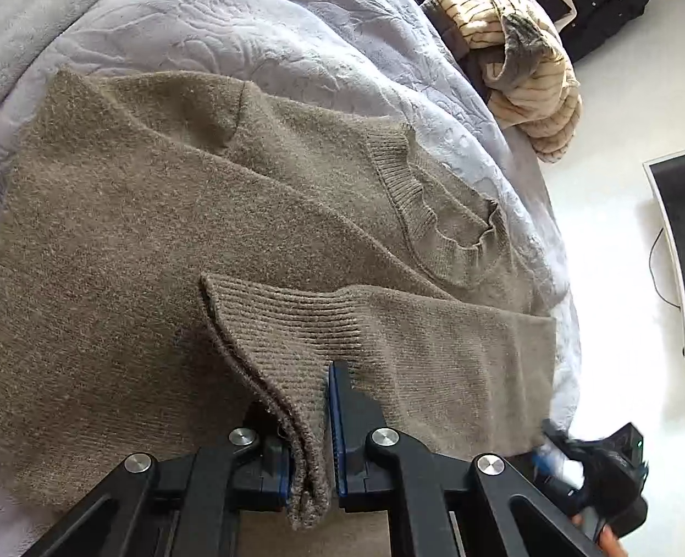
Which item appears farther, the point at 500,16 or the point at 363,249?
the point at 500,16

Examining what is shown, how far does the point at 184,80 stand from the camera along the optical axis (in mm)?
125

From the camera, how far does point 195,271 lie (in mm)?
112

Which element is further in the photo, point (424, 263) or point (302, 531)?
point (424, 263)

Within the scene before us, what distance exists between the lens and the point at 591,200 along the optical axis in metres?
1.063

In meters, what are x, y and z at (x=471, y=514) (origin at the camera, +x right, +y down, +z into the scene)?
(0.031, 0.053, 0.060)

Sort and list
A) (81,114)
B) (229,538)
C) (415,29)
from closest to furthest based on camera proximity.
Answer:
(229,538)
(81,114)
(415,29)

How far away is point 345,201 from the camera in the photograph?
169mm

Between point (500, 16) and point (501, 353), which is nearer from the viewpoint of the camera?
point (501, 353)

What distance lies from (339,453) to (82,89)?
0.513 feet

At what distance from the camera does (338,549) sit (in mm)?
130

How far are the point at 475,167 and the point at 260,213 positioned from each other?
0.217 m

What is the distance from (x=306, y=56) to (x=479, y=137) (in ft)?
0.776

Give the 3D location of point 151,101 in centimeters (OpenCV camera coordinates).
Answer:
(-8.0, -7.7, 11.5)

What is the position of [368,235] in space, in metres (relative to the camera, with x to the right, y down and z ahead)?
(0.013, -0.022, 0.171)

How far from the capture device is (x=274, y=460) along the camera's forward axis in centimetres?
7.3

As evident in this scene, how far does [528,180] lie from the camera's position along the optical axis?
1.542 feet

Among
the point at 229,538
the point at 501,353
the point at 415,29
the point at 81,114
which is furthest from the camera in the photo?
the point at 415,29

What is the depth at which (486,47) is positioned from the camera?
1.250 feet

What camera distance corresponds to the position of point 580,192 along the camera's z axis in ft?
3.631

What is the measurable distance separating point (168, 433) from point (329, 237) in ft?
0.352

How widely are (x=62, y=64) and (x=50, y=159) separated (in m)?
0.055

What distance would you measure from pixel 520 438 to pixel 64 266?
1.183 ft
